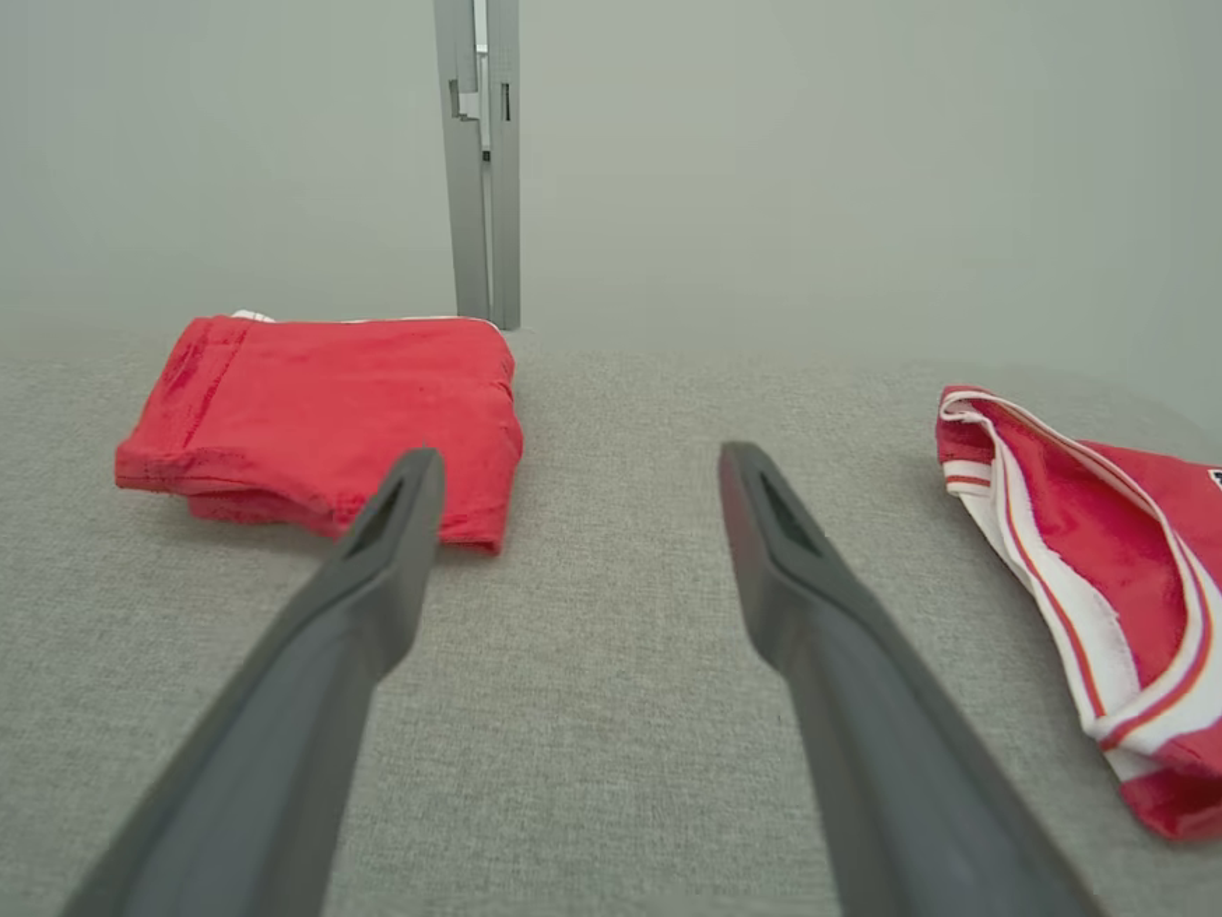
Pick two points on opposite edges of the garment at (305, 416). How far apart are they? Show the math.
Actual span ≈ 15.7 cm
Edges: (147, 400), (521, 439)
Apparent span = √((521 − 147)² + (439 − 400)²) = 376 px
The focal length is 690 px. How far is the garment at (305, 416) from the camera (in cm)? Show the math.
Distance from the camera = focal length × actual span / apparent span = 690 × 15.7 / 376 = 28.8 cm
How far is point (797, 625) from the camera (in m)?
0.079
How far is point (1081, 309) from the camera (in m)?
0.722
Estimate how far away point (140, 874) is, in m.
0.053
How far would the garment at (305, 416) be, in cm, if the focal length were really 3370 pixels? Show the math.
Distance from the camera = focal length × actual span / apparent span = 3370 × 15.7 / 376 = 140.7 cm
